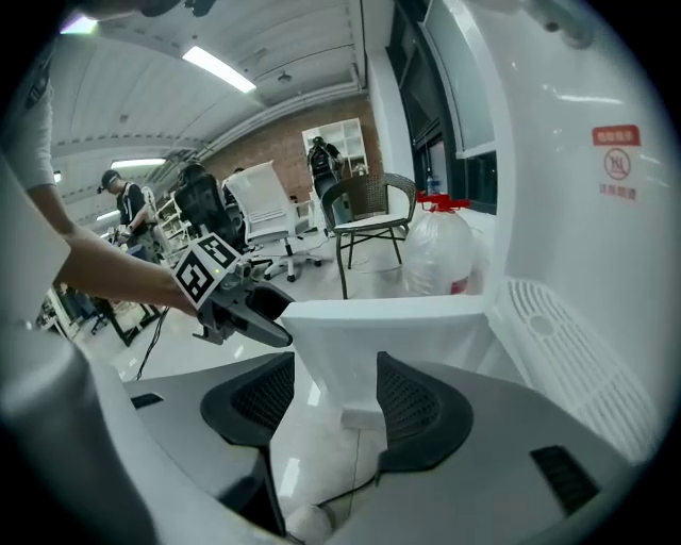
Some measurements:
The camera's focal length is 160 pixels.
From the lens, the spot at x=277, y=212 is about 1118 mm away.
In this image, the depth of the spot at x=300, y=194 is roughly 3091 mm.
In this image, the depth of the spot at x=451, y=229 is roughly 434 mm.
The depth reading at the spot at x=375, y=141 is 2443 mm.
